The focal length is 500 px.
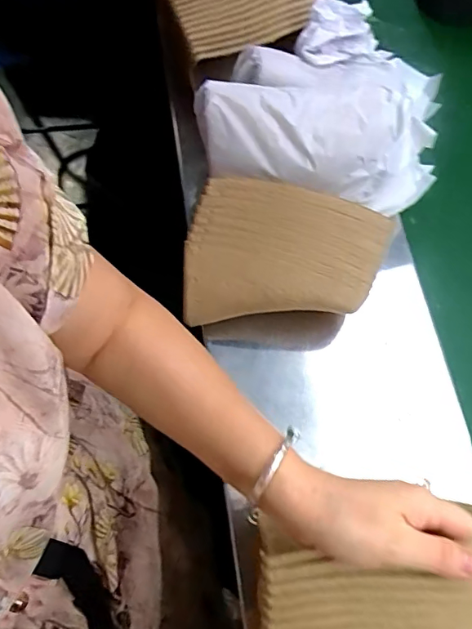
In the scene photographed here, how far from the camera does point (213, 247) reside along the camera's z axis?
0.45 m

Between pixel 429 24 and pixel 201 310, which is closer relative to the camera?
pixel 201 310

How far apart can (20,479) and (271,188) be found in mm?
295

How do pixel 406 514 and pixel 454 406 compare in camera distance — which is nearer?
pixel 406 514

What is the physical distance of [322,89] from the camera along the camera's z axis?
469 millimetres

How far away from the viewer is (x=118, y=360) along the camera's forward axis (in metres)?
0.37

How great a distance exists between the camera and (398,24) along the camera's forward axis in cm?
71.2

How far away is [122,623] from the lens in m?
0.53

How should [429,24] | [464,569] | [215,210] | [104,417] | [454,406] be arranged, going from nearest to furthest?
[464,569]
[215,210]
[454,406]
[104,417]
[429,24]

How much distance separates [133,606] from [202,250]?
0.39 metres

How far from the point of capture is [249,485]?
33.0cm

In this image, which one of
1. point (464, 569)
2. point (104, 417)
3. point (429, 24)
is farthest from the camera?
point (429, 24)

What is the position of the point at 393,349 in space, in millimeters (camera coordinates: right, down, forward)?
(158, 35, 501)

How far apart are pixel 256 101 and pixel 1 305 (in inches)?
11.68

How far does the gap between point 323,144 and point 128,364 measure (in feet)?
0.84

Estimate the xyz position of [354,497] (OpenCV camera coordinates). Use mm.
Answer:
(72, 112, 306)

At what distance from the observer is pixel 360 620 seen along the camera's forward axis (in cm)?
31.1

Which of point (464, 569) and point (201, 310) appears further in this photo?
point (201, 310)

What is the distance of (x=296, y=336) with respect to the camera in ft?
1.65

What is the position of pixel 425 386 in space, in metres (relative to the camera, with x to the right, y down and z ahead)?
(0.188, 0.072, 0.497)

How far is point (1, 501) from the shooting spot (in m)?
0.29

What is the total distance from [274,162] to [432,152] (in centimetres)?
26.9

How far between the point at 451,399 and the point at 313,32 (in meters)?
0.39
